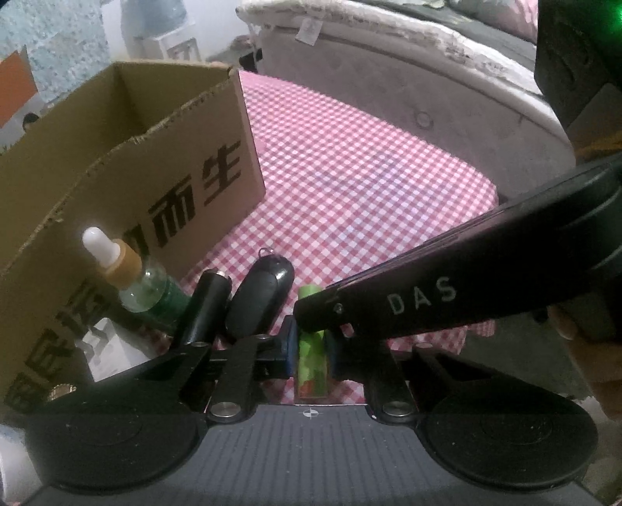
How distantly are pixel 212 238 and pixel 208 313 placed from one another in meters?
0.063

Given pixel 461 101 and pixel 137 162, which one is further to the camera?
pixel 461 101

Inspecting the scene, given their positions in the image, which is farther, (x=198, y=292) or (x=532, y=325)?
(x=532, y=325)

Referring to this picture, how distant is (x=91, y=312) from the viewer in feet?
0.426

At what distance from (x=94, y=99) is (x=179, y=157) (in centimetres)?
21.1

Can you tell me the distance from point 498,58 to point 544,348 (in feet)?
2.429

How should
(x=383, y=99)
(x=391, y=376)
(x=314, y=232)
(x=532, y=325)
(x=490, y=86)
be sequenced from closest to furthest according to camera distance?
(x=391, y=376) → (x=314, y=232) → (x=490, y=86) → (x=383, y=99) → (x=532, y=325)

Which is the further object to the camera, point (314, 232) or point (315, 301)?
point (314, 232)

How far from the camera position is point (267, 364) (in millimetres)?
96

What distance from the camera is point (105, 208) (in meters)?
0.113

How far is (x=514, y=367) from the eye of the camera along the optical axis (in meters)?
0.593

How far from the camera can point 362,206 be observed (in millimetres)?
211

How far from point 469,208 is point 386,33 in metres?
0.388

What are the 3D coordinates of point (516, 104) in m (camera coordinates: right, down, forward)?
(0.315, -0.234, 0.323)

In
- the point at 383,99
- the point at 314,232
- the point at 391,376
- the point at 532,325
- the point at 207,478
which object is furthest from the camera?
the point at 532,325

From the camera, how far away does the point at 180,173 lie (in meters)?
0.143

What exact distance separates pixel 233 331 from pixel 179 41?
170.5cm

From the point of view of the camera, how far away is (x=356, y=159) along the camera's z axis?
239 millimetres

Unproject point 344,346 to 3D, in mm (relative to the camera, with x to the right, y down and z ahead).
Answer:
(12, 34, 105)

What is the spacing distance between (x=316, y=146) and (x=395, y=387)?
225mm

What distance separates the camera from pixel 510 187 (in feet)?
1.463

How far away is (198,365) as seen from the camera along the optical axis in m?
0.080

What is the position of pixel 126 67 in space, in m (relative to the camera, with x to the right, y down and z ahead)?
(-0.176, -0.179, 0.190)
